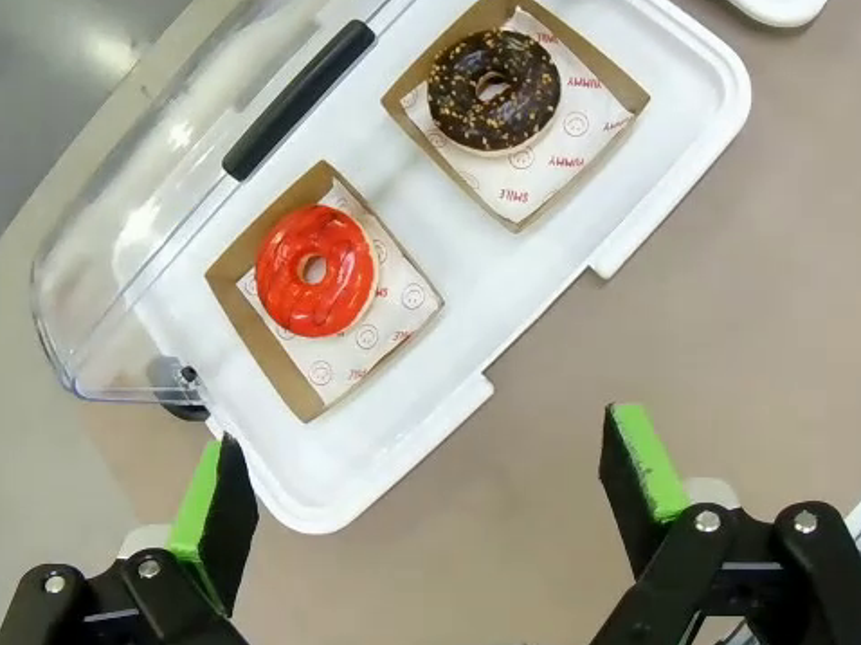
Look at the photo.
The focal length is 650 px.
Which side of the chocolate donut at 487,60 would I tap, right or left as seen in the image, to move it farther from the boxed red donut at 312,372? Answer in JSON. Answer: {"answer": "left"}
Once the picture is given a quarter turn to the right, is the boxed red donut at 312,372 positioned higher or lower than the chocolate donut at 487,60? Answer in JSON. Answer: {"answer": "higher"}
